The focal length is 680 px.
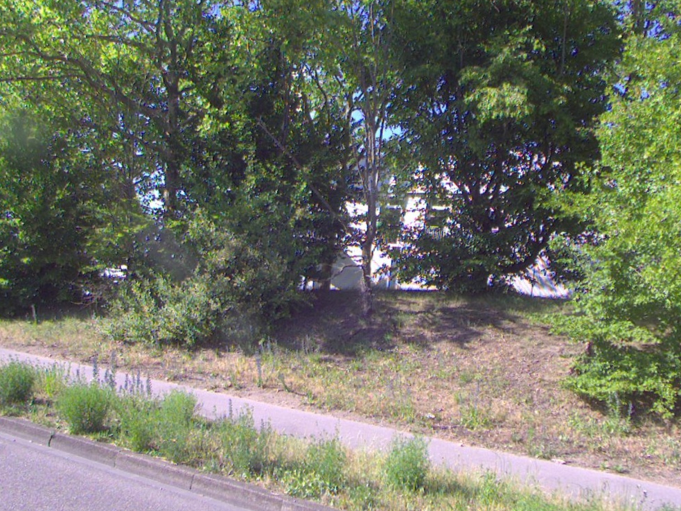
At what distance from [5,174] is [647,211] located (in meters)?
13.5

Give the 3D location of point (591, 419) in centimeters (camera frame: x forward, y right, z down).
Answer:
(971, 360, 226)

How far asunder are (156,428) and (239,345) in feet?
22.7

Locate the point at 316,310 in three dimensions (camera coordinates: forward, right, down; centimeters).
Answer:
(1519, -53, 120)

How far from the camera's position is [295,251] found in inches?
606

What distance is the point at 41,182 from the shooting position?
17.4 meters

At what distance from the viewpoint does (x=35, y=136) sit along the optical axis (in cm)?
1609

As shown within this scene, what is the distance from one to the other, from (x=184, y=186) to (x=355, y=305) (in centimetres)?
540

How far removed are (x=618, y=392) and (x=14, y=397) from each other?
7.89 meters

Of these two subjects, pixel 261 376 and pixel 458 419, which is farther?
pixel 261 376

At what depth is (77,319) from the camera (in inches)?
639

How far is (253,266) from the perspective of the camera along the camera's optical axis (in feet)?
47.8

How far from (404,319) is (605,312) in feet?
15.0

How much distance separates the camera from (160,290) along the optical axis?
14.2 meters

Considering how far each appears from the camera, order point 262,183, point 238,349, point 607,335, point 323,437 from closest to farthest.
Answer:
1. point 323,437
2. point 607,335
3. point 238,349
4. point 262,183

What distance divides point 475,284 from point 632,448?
22.8 feet

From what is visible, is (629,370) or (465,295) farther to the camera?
(465,295)

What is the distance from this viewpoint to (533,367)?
11.5 metres

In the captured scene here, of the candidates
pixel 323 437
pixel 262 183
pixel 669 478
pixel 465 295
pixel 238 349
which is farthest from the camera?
pixel 262 183

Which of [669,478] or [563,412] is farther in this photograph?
[563,412]

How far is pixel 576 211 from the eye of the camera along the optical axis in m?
11.8

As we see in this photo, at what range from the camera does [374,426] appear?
9.59 meters

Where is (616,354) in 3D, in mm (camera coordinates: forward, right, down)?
(10328, 4150, 1440)
